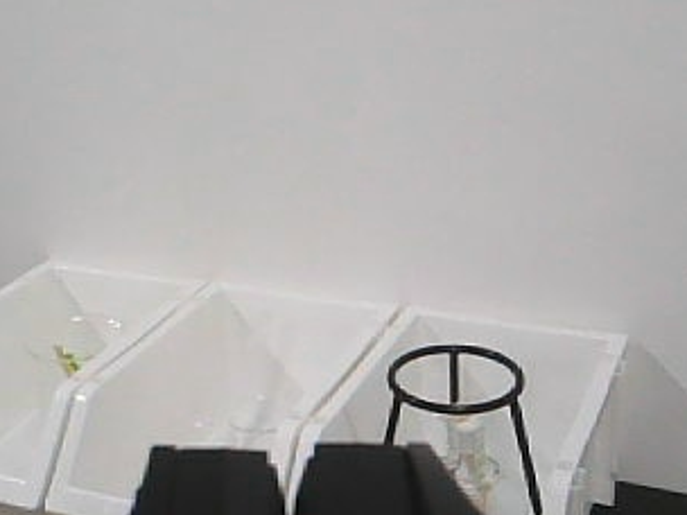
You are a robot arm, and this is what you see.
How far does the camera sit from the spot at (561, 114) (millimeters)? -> The spot at (561, 114) sits about 722 mm away.
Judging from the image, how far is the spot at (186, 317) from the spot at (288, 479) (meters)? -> Straight line: 0.201 m.
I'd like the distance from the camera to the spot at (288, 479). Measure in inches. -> Estimated at 25.9 in.
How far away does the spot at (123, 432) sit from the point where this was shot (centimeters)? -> I'd estimate 74.6 cm.
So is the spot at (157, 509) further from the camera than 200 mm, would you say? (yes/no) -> no
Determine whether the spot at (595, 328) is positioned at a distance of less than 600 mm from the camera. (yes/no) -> no
